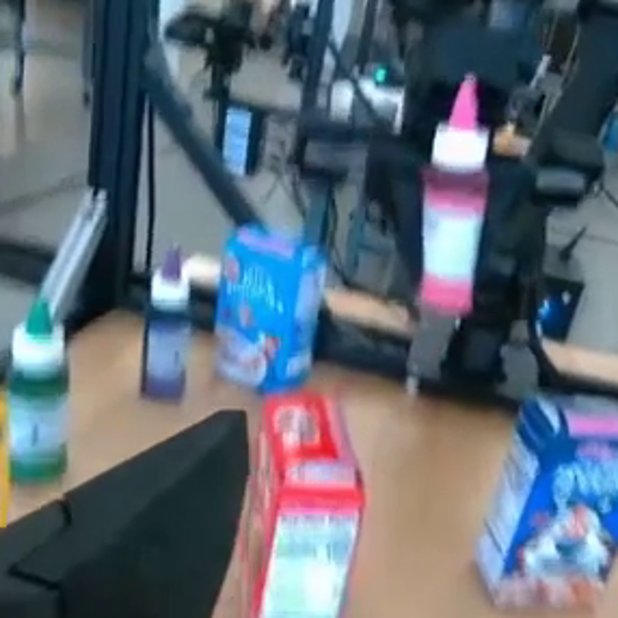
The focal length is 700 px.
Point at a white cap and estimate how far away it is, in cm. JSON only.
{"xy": [459, 143], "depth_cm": 36.3}
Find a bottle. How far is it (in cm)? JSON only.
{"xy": [37, 385], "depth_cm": 40.7}
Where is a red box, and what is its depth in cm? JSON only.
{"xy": [305, 502], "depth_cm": 29.6}
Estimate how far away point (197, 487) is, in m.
0.085
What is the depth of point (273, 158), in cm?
201.1
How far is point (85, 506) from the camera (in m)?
0.073
